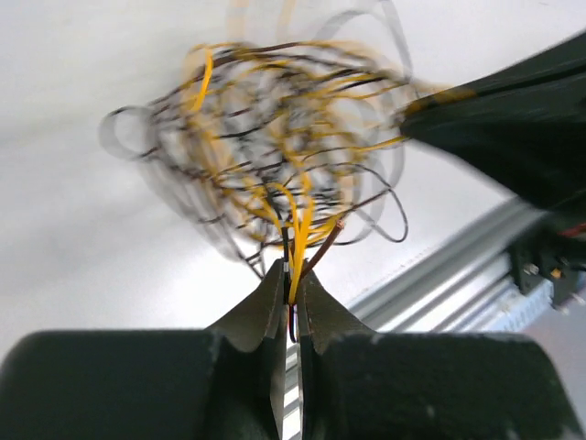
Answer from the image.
**From where the camera stands, is the spot at <376, 67> or the spot at <507, 110> closer?**
spot at <507, 110>

**From where the camera is, is the spot at <208, 370> the more distant one compared to the spot at <187, 221>? Return a boolean.**
False

**does the spot at <78, 27> exceed 40 centimetres in distance from the camera
Return a boolean.**
False

**How far into the scene is the spot at <233, 207>, counting from the camera? [centimetres] A rough figure will do. Number only.**
25

**Tell me how far into the scene the spot at <116, 211> sits, measured from the camera. [centimetres] A rough figure will do. Number only.**
22

**What distance is there between the spot at <507, 110> and the spot at <116, 211>? [centimetres] A rough figure will do. Number only.**
21

